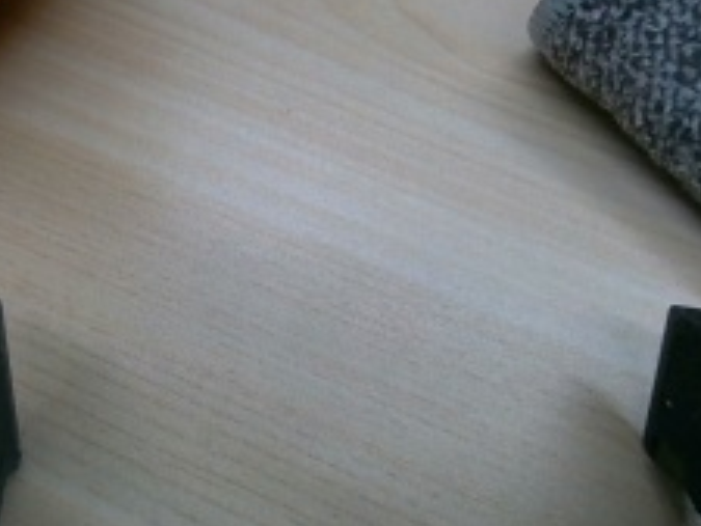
the spot at (459, 403) distance to camera: 10.2 centimeters
depth at the spot at (618, 138): 12.9 centimeters
estimated depth of the spot at (169, 474): 9.2 centimeters
